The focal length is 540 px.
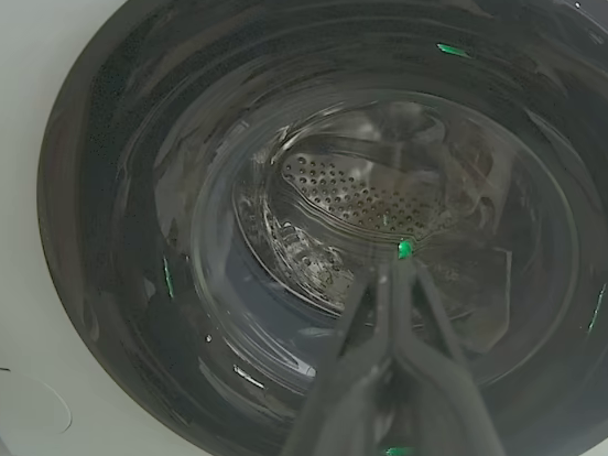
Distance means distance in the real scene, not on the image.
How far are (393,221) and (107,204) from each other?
22.6 centimetres

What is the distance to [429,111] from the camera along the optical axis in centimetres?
38.9

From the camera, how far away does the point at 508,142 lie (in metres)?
0.38

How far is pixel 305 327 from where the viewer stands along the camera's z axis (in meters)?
0.55

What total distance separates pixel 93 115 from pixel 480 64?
264mm

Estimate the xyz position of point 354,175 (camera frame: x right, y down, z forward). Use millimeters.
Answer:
(42, -45, 458)

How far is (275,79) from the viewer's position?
37.7 cm

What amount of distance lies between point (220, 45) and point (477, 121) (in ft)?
0.59

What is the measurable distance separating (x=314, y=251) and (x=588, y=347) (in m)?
0.25

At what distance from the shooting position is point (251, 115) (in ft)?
1.32

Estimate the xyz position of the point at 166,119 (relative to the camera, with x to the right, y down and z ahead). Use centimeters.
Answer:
(-9.3, -7.6, 40.1)

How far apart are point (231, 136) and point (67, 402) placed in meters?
0.41

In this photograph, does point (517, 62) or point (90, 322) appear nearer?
point (517, 62)

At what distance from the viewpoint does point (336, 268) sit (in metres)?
0.51

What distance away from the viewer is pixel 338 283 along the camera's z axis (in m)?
0.52

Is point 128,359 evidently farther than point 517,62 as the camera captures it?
Yes

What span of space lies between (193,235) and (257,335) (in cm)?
12.1

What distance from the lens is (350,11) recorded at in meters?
0.33

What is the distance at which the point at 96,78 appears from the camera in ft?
1.27

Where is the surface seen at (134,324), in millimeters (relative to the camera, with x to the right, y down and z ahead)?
(-140, 81, 489)
